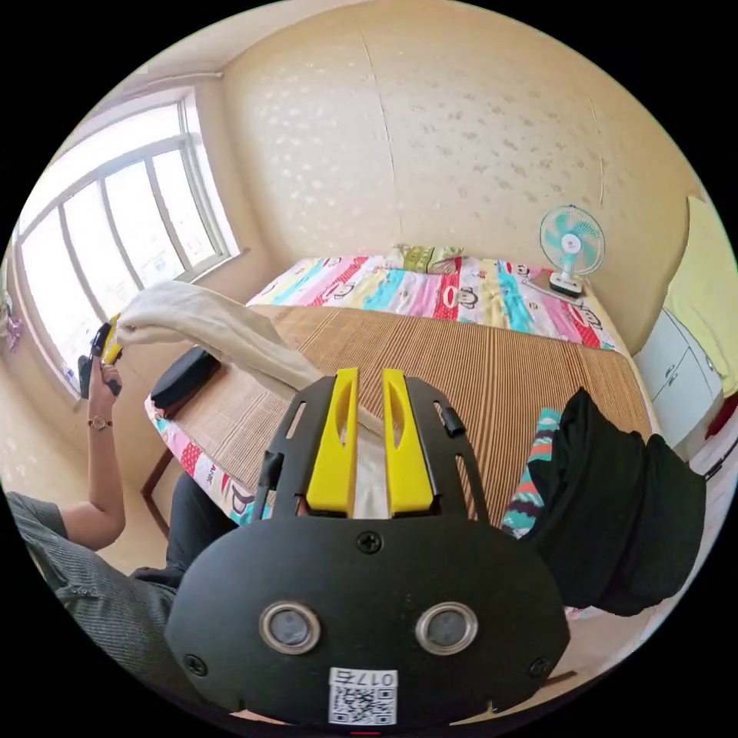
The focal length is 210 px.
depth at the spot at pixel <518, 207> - 0.845 meters
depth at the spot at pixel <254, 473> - 0.508 meters
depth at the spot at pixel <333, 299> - 1.123 meters
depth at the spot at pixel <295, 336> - 0.938 meters
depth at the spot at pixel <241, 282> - 1.648 meters
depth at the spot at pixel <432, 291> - 1.036 meters
